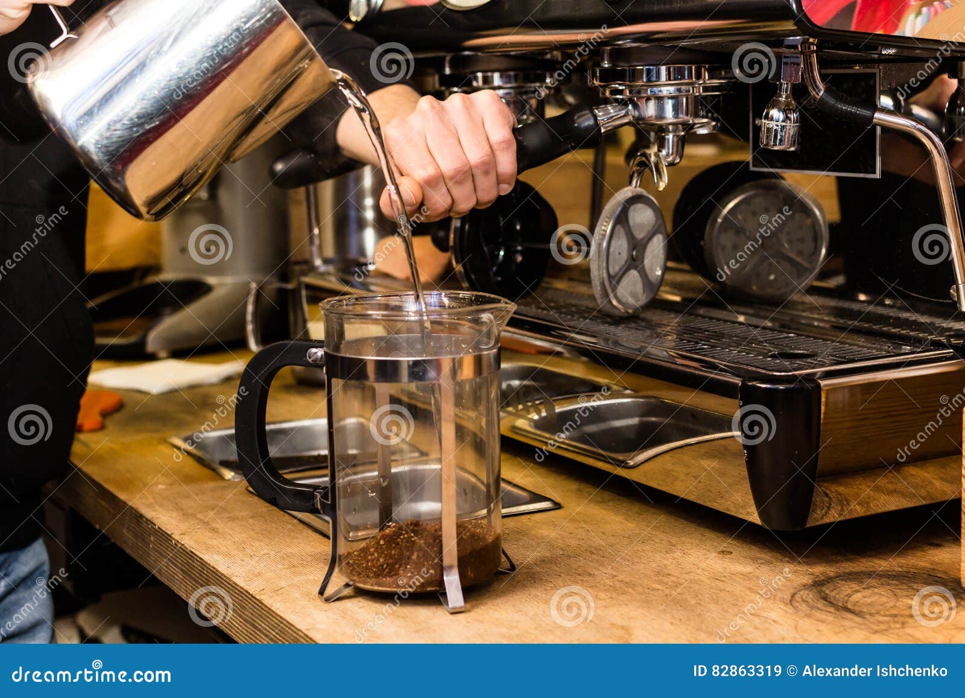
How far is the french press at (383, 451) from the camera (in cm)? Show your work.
Endpoints: (448, 290), (450, 611)
Real span ~ 19.9 cm
Span in the image = sqrt((450 - 448)**2 + (611 - 290)**2) = 321 px
Focal length ~ 1080 px
Depth = focal length * real span / span in the image = 1080 * 19.9 / 321 = 67.0 cm
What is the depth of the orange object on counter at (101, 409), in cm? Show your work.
Endpoints: (80, 404), (123, 404)
Real span ~ 4.7 cm
Span in the image = 123 - 80 = 43 px
Depth = focal length * real span / span in the image = 1080 * 4.7 / 43 = 118.0 cm
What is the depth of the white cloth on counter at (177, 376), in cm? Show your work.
Endpoints: (92, 385), (245, 362)
Real span ~ 19.1 cm
Span in the image = sqrt((245 - 92)**2 + (385 - 362)**2) = 155 px
Depth = focal length * real span / span in the image = 1080 * 19.1 / 155 = 133.1 cm
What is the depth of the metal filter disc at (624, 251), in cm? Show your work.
Endpoints: (628, 186), (628, 315)
Real span ~ 11.0 cm
Span in the image = 315 - 186 = 129 px
Depth = focal length * real span / span in the image = 1080 * 11.0 / 129 = 92.1 cm
